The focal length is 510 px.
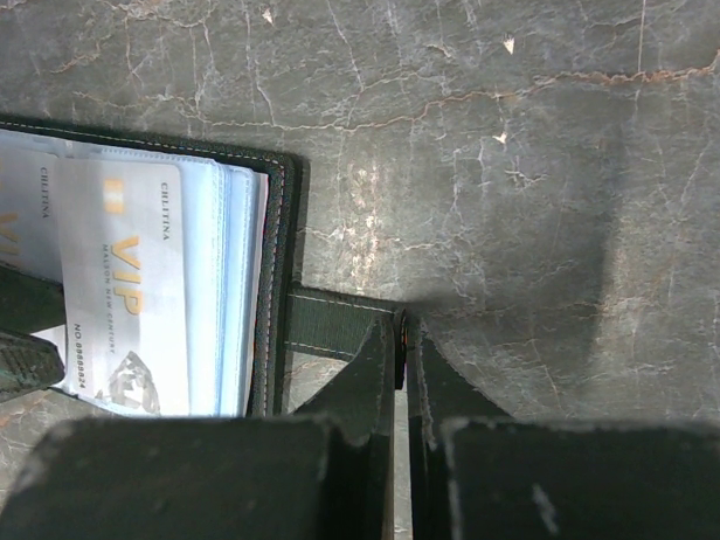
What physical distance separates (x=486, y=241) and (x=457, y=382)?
5.9 centimetres

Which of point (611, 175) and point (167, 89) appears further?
point (167, 89)

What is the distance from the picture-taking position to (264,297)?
0.527 ft

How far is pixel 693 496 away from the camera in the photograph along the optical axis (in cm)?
2.9

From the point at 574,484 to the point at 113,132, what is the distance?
188 mm

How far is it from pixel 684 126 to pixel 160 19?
15.8 cm

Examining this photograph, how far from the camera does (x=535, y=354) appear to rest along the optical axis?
0.142 metres

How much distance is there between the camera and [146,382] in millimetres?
181

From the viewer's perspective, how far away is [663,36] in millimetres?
117

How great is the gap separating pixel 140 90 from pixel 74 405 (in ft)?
0.411

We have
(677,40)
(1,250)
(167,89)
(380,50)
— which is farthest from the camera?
(1,250)

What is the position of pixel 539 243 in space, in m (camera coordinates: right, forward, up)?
(0.050, 0.136, 0.007)

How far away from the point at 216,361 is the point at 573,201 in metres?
0.119

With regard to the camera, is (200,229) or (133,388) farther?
(133,388)

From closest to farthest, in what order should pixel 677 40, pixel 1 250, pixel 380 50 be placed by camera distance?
pixel 677 40, pixel 380 50, pixel 1 250

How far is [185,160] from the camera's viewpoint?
159 mm

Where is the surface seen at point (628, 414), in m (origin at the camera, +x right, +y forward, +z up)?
(0.076, 0.135, -0.041)

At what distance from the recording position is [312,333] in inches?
6.52

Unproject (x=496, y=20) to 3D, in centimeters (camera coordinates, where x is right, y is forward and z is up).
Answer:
(3.6, 13.0, 6.6)

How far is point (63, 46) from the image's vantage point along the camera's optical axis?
0.594 feet

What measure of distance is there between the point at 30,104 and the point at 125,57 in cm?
4.5

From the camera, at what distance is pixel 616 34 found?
0.120 meters

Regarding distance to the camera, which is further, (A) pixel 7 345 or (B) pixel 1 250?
(B) pixel 1 250
